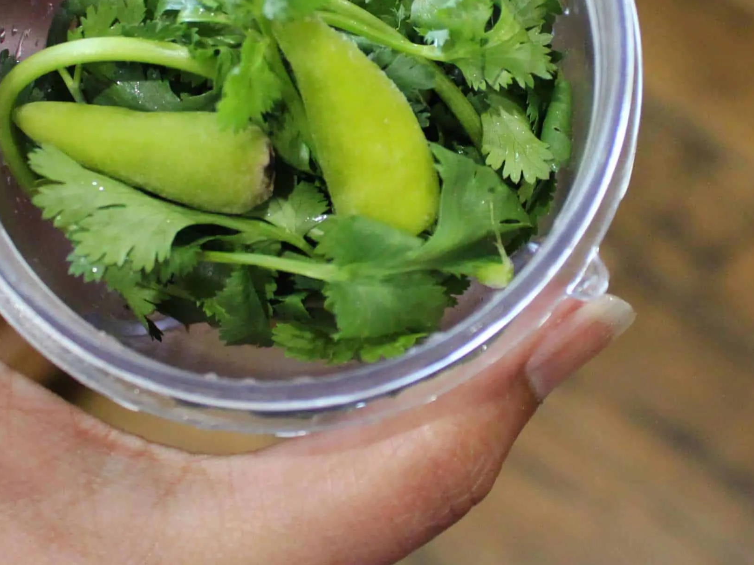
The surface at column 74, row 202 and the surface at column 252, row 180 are 1 inch apart.
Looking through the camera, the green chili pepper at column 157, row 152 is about 11 inches away.
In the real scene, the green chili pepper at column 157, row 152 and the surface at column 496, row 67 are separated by 2 inches, point to point.
